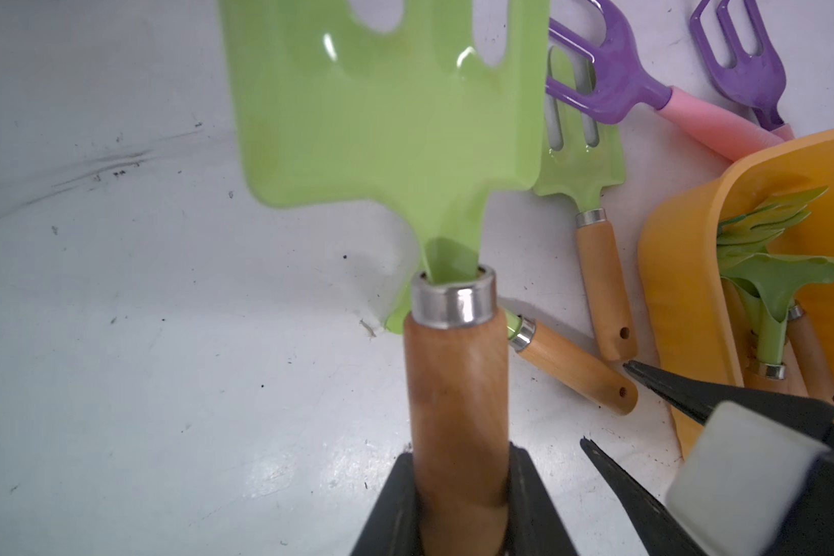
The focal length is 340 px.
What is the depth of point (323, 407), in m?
0.183
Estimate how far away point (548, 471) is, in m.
0.218
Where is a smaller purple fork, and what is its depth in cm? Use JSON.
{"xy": [750, 82], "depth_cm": 25.5}
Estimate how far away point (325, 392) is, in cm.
18.4
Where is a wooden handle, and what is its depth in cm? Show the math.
Location: (608, 298)
Edges: (591, 223), (621, 359)
Size in pixels = sqrt((621 - 591)^2 + (359 - 223)^2) = 139 px
True size: about 7.9 cm
Depth = focal length * true size / size in pixels = 340 * 7.9 / 139 = 19.3 cm
